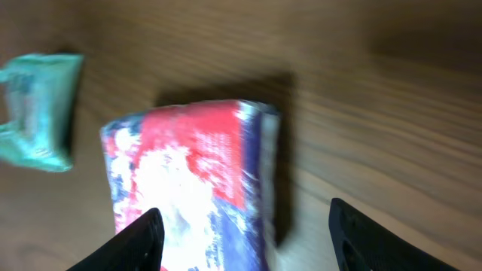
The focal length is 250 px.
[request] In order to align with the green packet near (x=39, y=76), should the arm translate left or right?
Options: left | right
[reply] left
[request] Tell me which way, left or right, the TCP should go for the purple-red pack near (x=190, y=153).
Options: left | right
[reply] left
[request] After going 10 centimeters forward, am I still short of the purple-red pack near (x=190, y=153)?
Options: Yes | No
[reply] No
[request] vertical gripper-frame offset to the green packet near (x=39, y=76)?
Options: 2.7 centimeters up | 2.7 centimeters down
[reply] 2.7 centimeters up
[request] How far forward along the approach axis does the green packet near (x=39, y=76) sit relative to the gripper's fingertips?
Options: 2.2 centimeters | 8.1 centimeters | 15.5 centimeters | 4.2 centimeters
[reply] 15.5 centimeters
